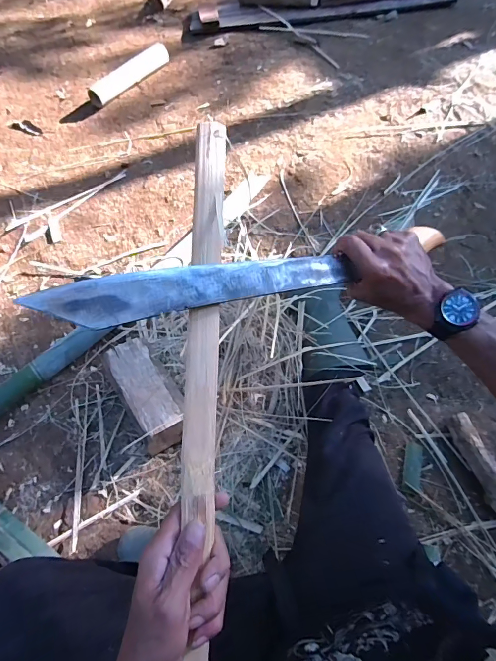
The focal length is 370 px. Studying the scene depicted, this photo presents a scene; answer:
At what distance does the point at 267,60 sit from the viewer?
2.037m

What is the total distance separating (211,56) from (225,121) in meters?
0.667

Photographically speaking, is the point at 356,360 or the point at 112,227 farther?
the point at 112,227

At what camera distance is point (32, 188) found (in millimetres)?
1559

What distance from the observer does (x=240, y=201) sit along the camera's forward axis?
1.382 metres

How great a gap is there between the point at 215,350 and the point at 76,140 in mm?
1840

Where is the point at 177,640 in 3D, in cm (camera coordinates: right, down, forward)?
(-5.0, 22.3, 26.9)

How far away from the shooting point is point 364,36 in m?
2.099

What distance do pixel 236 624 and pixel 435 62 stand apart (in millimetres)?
2448

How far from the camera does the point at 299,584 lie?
0.514 metres

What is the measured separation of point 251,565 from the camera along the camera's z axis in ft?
2.506

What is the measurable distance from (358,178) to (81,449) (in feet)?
4.328

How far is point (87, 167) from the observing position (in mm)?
1636

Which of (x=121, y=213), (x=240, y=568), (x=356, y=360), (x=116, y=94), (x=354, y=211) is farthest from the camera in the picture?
(x=116, y=94)

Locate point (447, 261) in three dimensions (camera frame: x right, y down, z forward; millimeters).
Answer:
(630, -217, 1180)

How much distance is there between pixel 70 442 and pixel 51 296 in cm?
81.6

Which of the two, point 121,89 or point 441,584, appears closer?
point 441,584

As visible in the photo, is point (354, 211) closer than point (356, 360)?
No

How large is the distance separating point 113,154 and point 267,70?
98.0 centimetres

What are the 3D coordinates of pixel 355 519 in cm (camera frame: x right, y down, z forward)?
(16.9, 29.8, 58.8)

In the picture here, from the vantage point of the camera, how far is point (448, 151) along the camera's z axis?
1471 millimetres

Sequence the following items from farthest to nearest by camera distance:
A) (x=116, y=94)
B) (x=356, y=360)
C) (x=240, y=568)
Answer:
1. (x=116, y=94)
2. (x=356, y=360)
3. (x=240, y=568)

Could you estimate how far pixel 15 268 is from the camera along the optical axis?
1.356 metres
